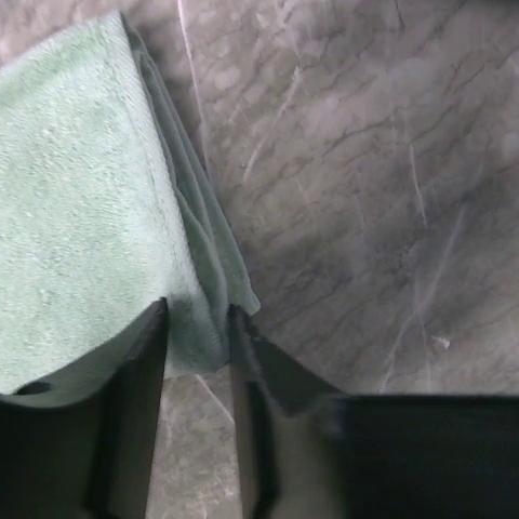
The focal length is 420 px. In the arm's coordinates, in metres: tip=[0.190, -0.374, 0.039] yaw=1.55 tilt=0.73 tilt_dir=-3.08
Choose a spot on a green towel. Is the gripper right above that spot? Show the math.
Green towel: at (51, 205)
Going straight down, the gripper lands at: (200, 306)
Error right in the picture ≈ -0.057 m
Error up in the picture ≈ 0.037 m
Picture right, in the arm's axes = (cos(yaw), sin(yaw)) = (cos(1.55), sin(1.55)) = (0.021, 1.000)
Picture up, in the arm's axes = (-sin(yaw), cos(yaw)) = (-1.000, 0.021)
Move = error right * picture right + error up * picture up = -0.057 * (0.021, 1.000) + 0.037 * (-1.000, 0.021) = (-0.038, -0.056) m
New position = tip + move = (0.190, -0.374) + (-0.038, -0.056) = (0.152, -0.430) m
Length of the move = sqrt((-0.038)^2 + (-0.056)^2) = 0.068 m
Lined up (within 0.02 m)? 0.068 >= 0.02, so no
